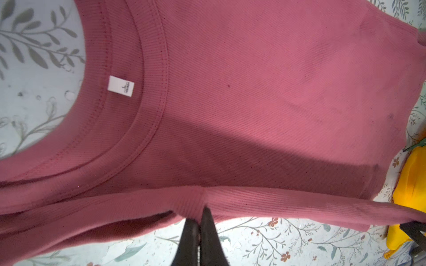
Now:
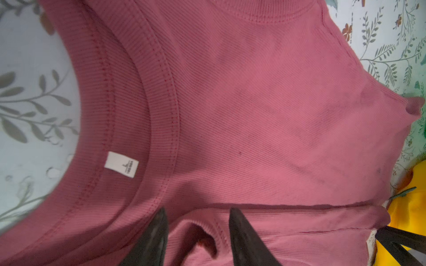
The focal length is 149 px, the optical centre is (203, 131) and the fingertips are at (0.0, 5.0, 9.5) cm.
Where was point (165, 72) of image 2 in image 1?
[150, 2]
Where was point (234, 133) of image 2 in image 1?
[222, 65]
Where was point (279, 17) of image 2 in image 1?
out of view
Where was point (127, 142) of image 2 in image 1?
[124, 68]
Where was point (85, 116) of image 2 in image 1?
[88, 47]
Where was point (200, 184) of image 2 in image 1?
[192, 113]
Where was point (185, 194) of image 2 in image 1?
[179, 120]
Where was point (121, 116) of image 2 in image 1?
[117, 46]
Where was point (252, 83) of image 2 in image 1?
[234, 14]
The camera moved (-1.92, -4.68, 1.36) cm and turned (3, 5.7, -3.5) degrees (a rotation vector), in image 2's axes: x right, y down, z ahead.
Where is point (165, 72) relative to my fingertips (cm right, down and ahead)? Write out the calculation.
Match in image 1: (150, 2)
Lens distortion: small
With the camera's turn undone = (150, 2) rotated by (-3, -5.7, 3.5) degrees = (143, 7)
Parallax in y = 7 − 72 = -65 px
Pixels from centre = 7 − 131 = -124 px
Depth = (focal length × move down − pixels from centre × move ahead) / parallax = (149 × (-4.68) − (-124) × 1.36) / (-65) = (-697.32 − (-168.64)) / (-65) = -528.68 / (-65) = 8.1 cm
Right of the camera ≈ -2.1 cm
Down from the camera ≈ -3.0 cm
Offset = (right, down, depth) − fingertips = (-2.1, -3.0, 8.1) − (0.0, 5.0, 9.5) = (-2.1, -8.0, -1.4) cm
Is that point where the fingertips would close? no
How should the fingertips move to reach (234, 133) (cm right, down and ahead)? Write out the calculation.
Match in image 1: (222, 65)
Lens distortion: small
With the camera's turn undone = (222, 65) rotated by (-3, -5.7, 3.5) degrees = (210, 75)
Parallax in y = 75 − 133 = -58 px
Pixels from centre = 75 − 131 = -56 px
Depth = (focal length × move down − pixels from centre × move ahead) / parallax = (149 × (-4.68) − (-56) × 1.36) / (-58) = (-697.32 − (-76.16)) / (-58) = -621.16 / (-58) = 10.7 cm
Right of the camera = (x − centre x) × depth / focal length = (234 − 203) × 10.7 / 149 = 2.2 cm
Down from the camera = (y − centre y) × depth / focal length = (133 − 131) × 10.7 / 149 = 0.1 cm
Offset = (right, down, depth) − fingertips = (2.2, 0.1, 10.7) − (0.0, 5.0, 9.5) = (2.2, -4.9, 1.2) cm
Is that point where the fingertips would close? no
